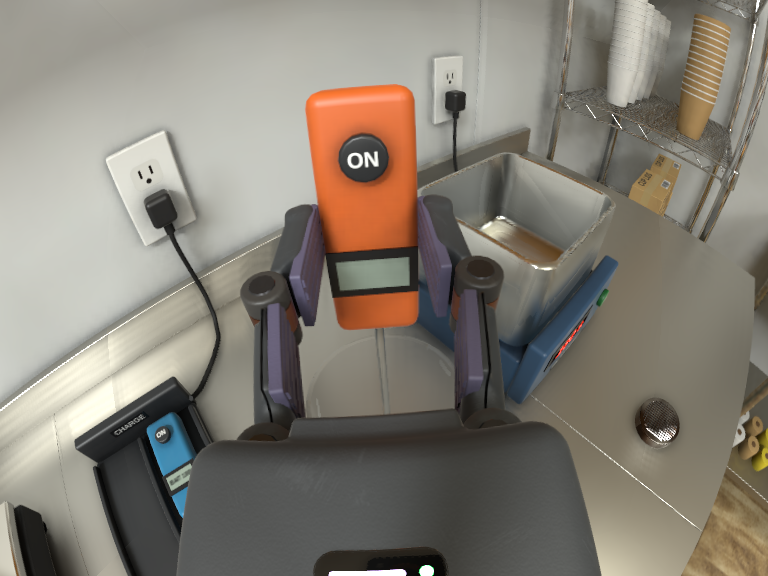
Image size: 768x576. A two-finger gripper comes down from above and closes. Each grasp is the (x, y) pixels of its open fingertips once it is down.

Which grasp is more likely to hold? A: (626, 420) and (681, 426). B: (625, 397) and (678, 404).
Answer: A

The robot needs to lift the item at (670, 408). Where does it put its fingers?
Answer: [[636, 397], [673, 451]]

